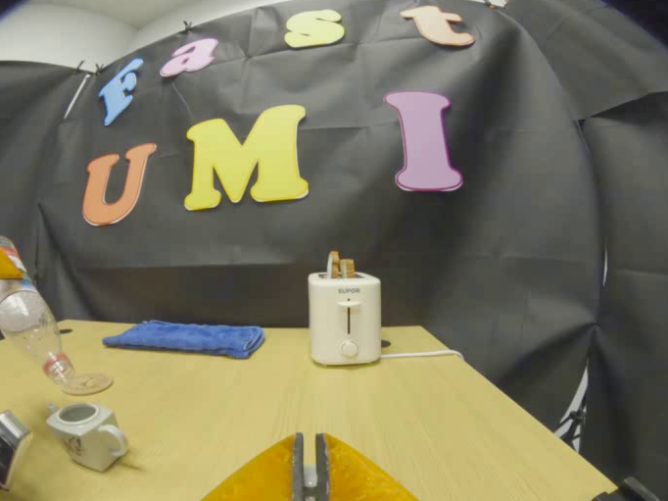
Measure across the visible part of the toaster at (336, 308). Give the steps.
True size ~ 11.9 cm
Endpoints: (309, 308), (381, 308)
Size in pixels = 381 - 309 = 72 px
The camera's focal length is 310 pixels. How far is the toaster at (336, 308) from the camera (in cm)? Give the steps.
Distance = focal length * true size / size in pixels = 310 * 11.9 / 72 = 51.2 cm
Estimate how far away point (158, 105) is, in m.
0.742
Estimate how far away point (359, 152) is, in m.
0.632
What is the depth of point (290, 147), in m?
0.675
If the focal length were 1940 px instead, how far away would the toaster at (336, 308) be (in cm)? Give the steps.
Distance = focal length * true size / size in pixels = 1940 * 11.9 / 72 = 320.6 cm
